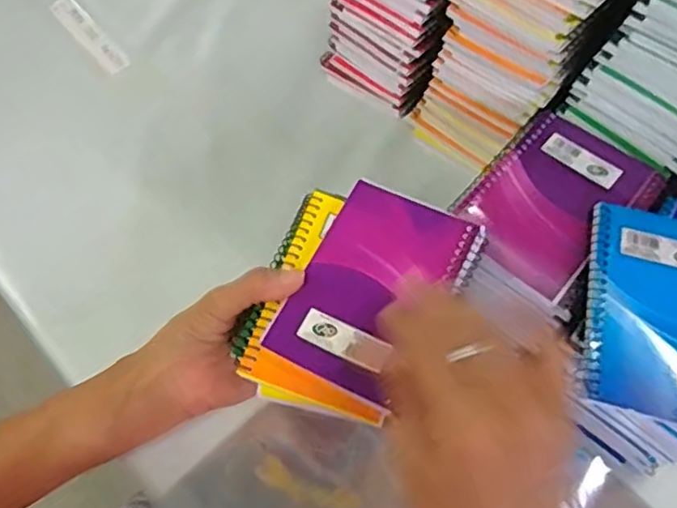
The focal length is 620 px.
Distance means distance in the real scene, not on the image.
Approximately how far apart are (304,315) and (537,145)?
215 mm

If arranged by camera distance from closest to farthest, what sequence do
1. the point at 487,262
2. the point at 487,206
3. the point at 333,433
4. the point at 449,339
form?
the point at 449,339, the point at 487,262, the point at 487,206, the point at 333,433

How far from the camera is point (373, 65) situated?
572mm

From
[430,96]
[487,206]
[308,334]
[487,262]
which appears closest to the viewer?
[308,334]

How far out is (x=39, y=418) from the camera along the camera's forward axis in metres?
0.357

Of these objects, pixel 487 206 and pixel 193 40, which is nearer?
pixel 487 206

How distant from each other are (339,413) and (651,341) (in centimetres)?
18.7

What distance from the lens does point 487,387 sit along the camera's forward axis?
0.913ft

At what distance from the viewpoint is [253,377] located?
1.130 feet

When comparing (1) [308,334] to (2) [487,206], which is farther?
(2) [487,206]

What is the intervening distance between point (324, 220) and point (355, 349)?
0.294 ft

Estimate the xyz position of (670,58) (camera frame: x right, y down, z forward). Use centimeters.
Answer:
(20.0, -12.0, 41.7)

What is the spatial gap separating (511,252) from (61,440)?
0.300 m

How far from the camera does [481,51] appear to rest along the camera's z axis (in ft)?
1.601

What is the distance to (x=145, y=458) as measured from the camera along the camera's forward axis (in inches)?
16.81

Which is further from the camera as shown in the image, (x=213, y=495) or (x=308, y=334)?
(x=213, y=495)

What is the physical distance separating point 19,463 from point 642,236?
405mm

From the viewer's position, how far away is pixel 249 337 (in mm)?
354

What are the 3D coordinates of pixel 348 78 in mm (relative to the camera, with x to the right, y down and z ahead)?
(7, -166, 596)

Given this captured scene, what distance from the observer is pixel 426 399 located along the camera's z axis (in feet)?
0.943

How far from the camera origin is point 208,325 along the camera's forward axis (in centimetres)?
36.5

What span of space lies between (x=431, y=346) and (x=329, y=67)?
1.238ft

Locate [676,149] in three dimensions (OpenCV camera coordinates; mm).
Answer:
(218, -69, 449)
